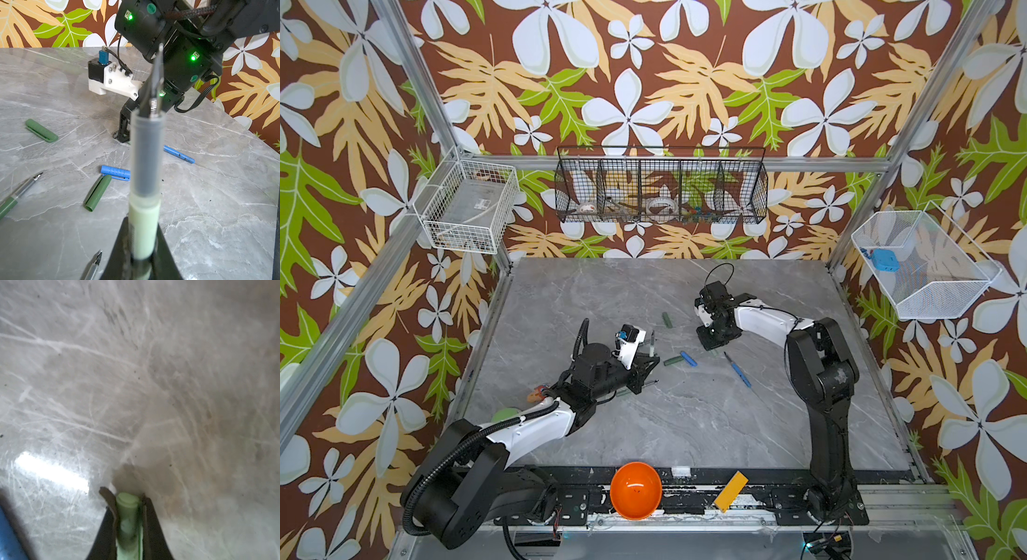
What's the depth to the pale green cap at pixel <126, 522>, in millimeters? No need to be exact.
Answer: 83mm.
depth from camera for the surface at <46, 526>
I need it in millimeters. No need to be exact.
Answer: 98mm.
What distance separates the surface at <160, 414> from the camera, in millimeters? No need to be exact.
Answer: 89mm.
